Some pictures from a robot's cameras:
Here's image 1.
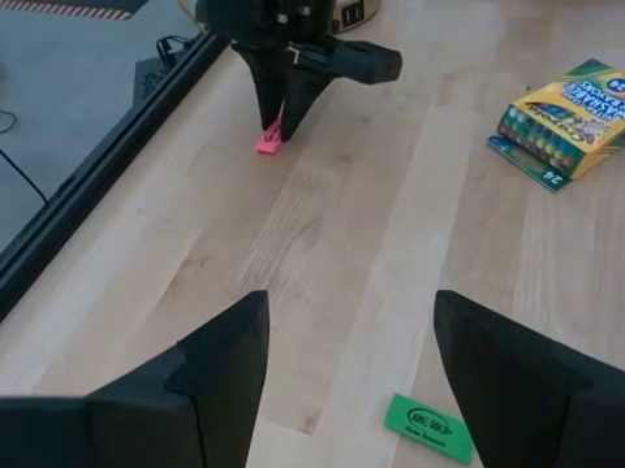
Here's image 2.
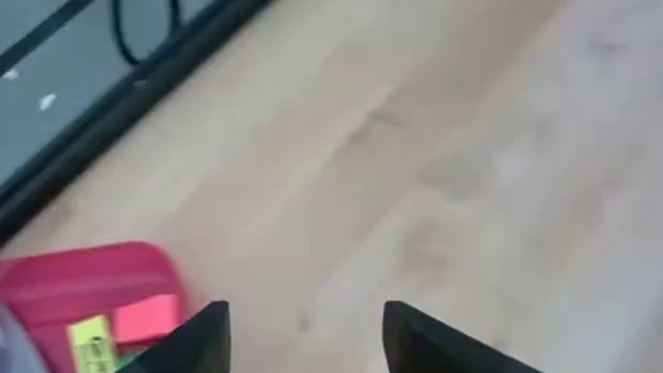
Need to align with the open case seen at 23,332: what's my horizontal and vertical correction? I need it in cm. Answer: left: 14.3, then down: 7.5
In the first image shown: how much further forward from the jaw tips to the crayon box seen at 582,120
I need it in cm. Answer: 23.6
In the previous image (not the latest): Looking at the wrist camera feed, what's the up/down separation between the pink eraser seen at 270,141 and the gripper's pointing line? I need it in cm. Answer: up: 0.7
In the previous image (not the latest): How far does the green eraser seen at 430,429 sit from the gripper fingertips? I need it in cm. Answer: 15.8
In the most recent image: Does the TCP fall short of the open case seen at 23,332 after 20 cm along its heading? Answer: no
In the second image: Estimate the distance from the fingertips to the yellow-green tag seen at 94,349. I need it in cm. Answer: 17.2
